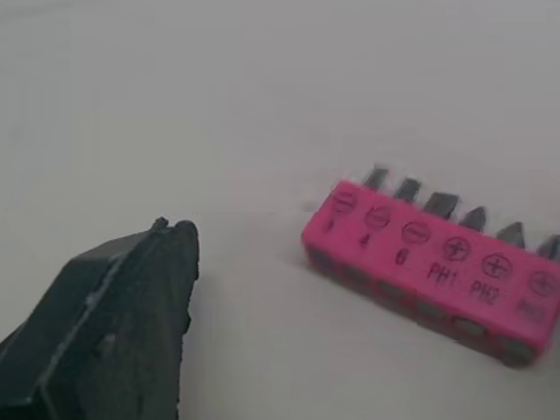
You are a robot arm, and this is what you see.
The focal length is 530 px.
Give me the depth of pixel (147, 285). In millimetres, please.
75 mm
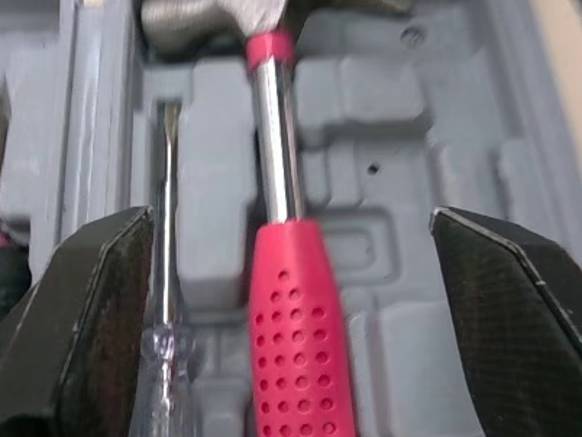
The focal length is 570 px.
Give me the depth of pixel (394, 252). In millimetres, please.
145 mm
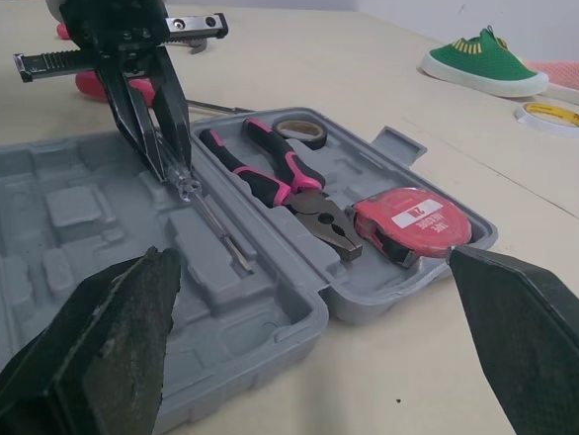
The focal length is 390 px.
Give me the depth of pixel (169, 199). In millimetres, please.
225 mm
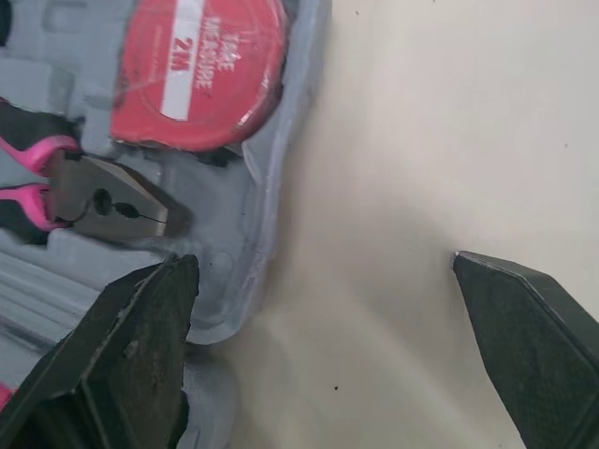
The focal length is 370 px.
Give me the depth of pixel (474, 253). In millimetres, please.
96 mm
